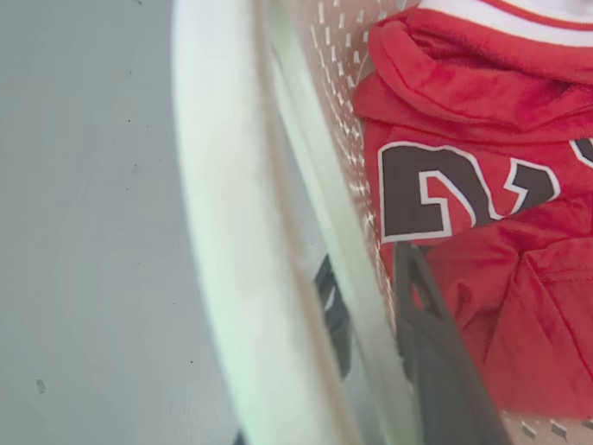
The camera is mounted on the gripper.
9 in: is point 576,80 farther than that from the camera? no
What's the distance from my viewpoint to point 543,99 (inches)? 7.0 in
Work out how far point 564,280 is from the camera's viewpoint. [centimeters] 18.3 cm
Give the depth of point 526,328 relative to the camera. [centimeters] 18.8 cm
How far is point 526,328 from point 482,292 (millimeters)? 27 mm
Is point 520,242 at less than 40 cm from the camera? yes
